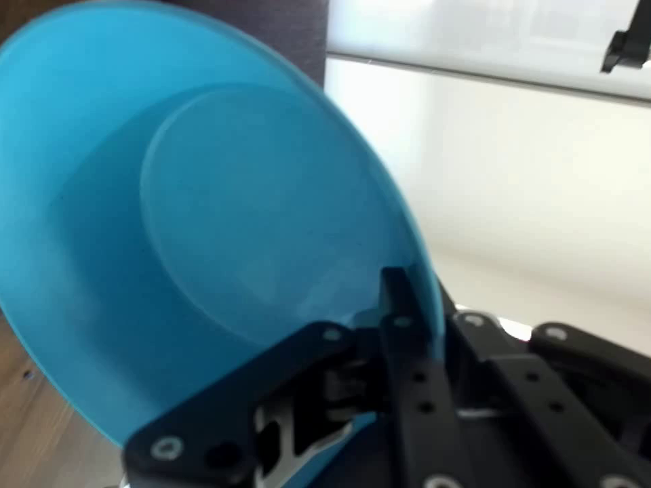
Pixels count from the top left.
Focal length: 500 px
Operator: If I'm looking through this camera, how far away is the surface at (x=1, y=168)?
a) 174 mm
b) 348 mm
Robot: a
Operator: If I'm looking through this camera, how far away is the turquoise bowl at (x=218, y=196)?
a) 209 mm
b) 98 mm
c) 307 mm
d) 143 mm
Robot: a
Operator: If I'm looking through this camera, how far away is the surface at (x=641, y=212)?
a) 980 mm
b) 1435 mm
Robot: b
